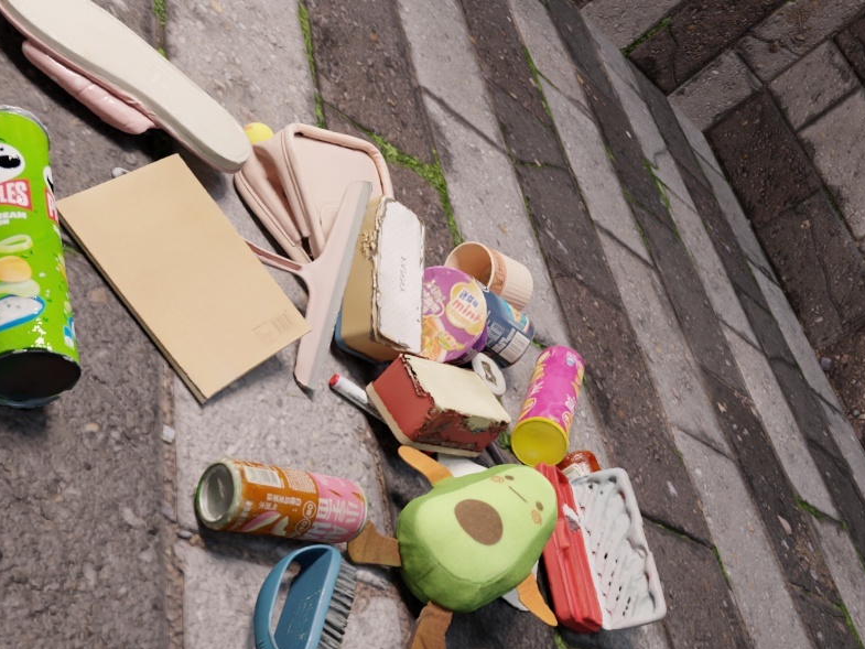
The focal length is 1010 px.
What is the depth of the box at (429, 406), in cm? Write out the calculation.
Edges: (393, 360), (480, 453)
Physical size ≈ 13.7 cm
Size in pixels = √((480 − 393)² + (453 − 360)²) = 127 px
Distance = focal length × physical size / size in pixels = 1010 × 13.7 / 127 = 109.0 cm
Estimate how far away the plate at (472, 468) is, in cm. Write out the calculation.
Edges: (458, 458), (529, 609)
Physical size ≈ 18.1 cm
Size in pixels = √((529 − 458)² + (609 − 458)²) = 167 px
Distance = focal length × physical size / size in pixels = 1010 × 18.1 / 167 = 109.5 cm
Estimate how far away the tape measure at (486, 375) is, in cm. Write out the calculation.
Edges: (473, 354), (505, 391)
Physical size ≈ 6.1 cm
Size in pixels = √((505 − 473)² + (391 − 354)²) = 49 px
Distance = focal length × physical size / size in pixels = 1010 × 6.1 / 49 = 125.7 cm
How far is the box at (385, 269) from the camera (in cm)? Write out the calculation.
Edges: (407, 207), (371, 361)
Physical size ≈ 17.0 cm
Size in pixels = √((407 − 371)² + (361 − 207)²) = 158 px
Distance = focal length × physical size / size in pixels = 1010 × 17.0 / 158 = 108.7 cm
